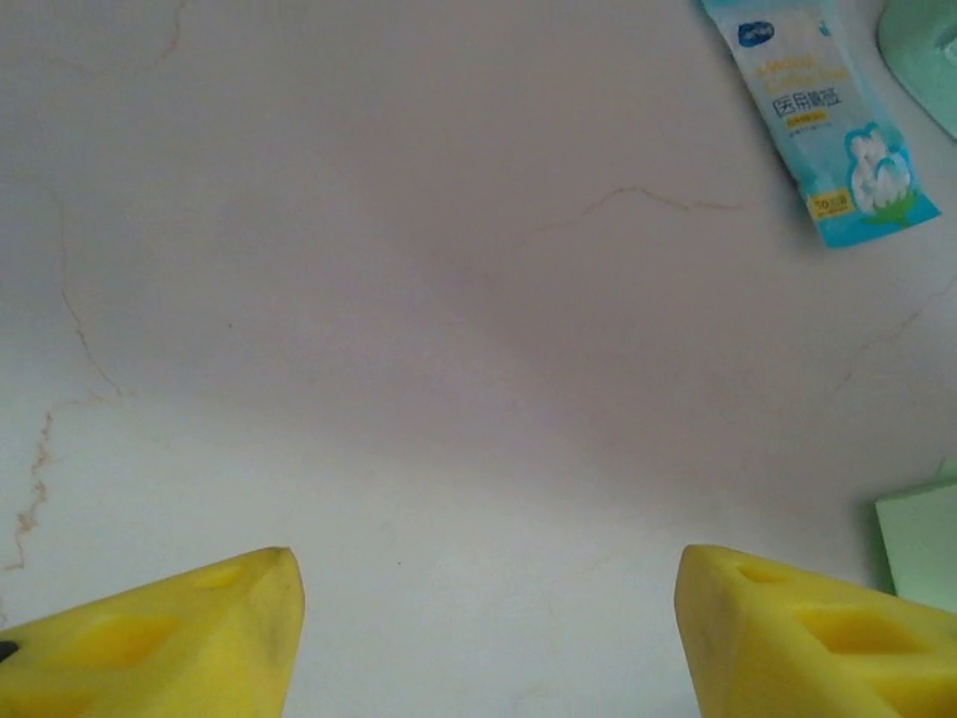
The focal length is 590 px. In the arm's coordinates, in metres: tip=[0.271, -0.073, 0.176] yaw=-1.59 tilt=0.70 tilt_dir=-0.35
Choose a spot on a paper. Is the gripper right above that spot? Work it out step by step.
Paper: pixel (920, 546)
Spot straight below the gripper: (389, 518)
Offset right in the picture ~ 0.277 m
Offset up in the picture ~ -0.023 m
Picture right, in the arm's axes = (cos(yaw), sin(yaw)) = (cos(-1.59), sin(-1.59)) = (-0.019, -1.000)
Picture up, in the arm's axes = (-sin(yaw), cos(yaw)) = (1.000, -0.019)
Move = offset right * picture right + offset up * picture up = 0.277 * (-0.019, -1.000) + (-0.023) * (1.000, -0.019) = (-0.028, -0.277) m
New position = tip + move = (0.271, -0.073) + (-0.028, -0.277) = (0.243, -0.350) m
Distance to move = sqrt((-0.028)**2 + (-0.277)**2) = 0.278 m
Lined up (within 0.02 m)? 0.278 >= 0.02, so no
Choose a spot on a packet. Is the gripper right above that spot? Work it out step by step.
Packet: pixel (826, 120)
Spot straight below the gripper: (389, 518)
Offset right in the picture ~ 0.234 m
Offset up in the picture ~ 0.208 m
Picture right, in the arm's axes = (cos(yaw), sin(yaw)) = (cos(-1.59), sin(-1.59)) = (-0.019, -1.000)
Picture up, in the arm's axes = (-sin(yaw), cos(yaw)) = (1.000, -0.019)
Move = offset right * picture right + offset up * picture up = 0.234 * (-0.019, -1.000) + 0.208 * (1.000, -0.019) = (0.204, -0.238) m
New position = tip + move = (0.271, -0.073) + (0.204, -0.238) = (0.475, -0.311) m
Distance to move = sqrt(0.204**2 + (-0.238)**2) = 0.313 m
Lined up (within 0.02 m)? 0.313 >= 0.02, so no
